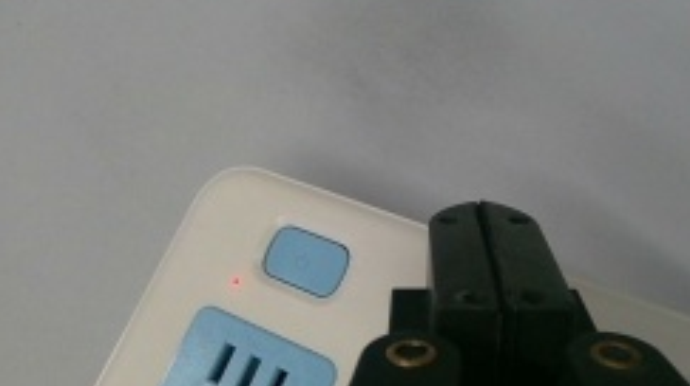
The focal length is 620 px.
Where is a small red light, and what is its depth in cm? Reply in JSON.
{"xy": [237, 282], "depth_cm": 12.7}
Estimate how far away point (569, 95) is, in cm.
15.6
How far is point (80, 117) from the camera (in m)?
0.19
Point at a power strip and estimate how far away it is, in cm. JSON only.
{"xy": [239, 336], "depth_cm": 12.3}
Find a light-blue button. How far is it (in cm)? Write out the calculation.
Pixel: (302, 259)
Edges: (295, 285), (318, 233)
Span in pixels = √((318 - 295)² + (285 - 233)²) = 57 px
Physical span ≈ 1.1 cm
Distance = focal length · physical span / span in pixels = 620 · 1.1 / 57 = 12.0 cm
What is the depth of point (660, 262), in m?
0.14
